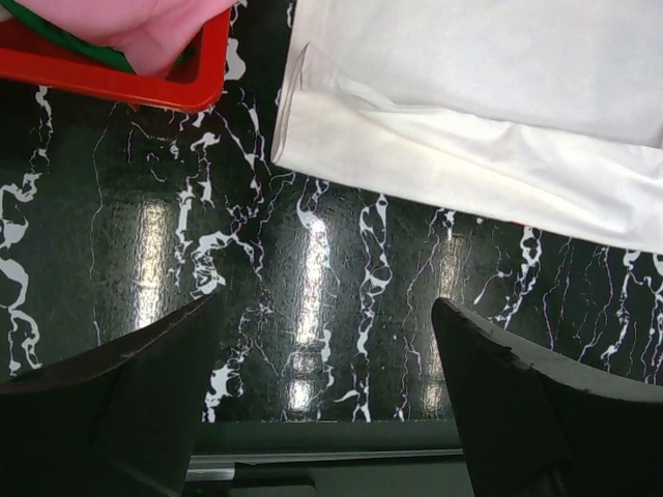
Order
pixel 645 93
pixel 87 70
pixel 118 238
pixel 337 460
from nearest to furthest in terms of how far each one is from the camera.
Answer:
pixel 87 70 → pixel 118 238 → pixel 337 460 → pixel 645 93

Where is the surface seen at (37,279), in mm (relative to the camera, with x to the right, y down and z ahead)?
(-214, 19, 290)

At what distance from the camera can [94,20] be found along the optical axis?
8.65 inches

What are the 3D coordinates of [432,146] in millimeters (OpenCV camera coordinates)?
(85, -91, 345)

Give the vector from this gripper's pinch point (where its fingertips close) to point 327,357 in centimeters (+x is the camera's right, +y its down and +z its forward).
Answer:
(-0.3, 7.3, 20.4)

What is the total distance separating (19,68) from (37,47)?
78 millimetres

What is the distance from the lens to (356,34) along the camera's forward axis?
0.324 meters

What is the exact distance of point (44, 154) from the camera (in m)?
0.282

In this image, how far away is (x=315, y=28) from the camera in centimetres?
31.6

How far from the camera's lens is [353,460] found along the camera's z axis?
37.4 cm

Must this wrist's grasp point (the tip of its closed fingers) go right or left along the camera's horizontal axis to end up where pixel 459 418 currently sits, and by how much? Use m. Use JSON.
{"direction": "right", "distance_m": 0.040}

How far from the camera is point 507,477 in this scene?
0.087 m

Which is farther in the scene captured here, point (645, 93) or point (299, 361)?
point (645, 93)

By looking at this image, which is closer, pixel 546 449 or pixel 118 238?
pixel 546 449

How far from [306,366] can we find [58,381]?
0.958 feet

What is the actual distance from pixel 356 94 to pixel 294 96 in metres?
0.056

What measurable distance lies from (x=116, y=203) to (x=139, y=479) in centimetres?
25.7

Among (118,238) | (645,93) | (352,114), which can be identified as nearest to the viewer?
(118,238)

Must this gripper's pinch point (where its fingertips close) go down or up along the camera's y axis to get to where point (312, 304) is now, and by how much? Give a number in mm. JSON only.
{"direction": "down", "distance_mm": 25}

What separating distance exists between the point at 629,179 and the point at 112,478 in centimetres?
48.6

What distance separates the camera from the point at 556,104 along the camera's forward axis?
376 mm

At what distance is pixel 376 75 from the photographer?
1.087 feet

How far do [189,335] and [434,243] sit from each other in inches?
11.26

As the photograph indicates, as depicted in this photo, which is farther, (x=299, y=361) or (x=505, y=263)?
(x=505, y=263)

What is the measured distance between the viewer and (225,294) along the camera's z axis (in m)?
0.325

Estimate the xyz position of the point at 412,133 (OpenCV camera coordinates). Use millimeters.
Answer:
(66, -98, 333)

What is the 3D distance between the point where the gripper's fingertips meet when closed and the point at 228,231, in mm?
192
